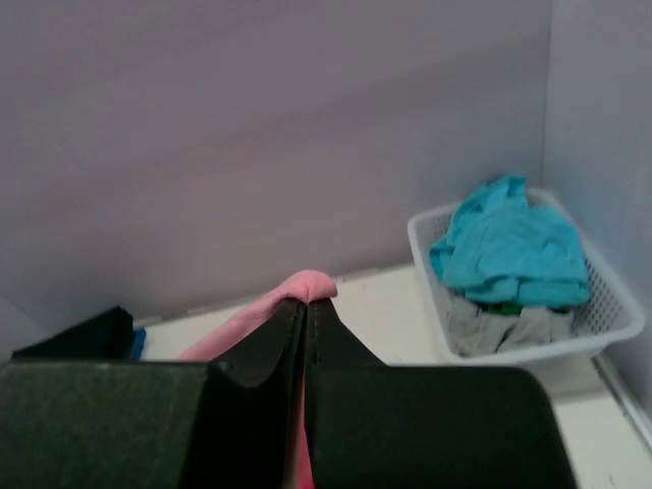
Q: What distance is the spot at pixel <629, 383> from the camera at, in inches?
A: 22.2 inches.
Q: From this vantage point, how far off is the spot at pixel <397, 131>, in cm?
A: 67.3 centimetres.
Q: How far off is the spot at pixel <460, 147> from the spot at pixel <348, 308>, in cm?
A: 36.7 centimetres.
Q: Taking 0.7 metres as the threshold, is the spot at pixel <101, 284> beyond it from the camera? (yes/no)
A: Yes.
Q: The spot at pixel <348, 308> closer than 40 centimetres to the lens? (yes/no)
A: No.
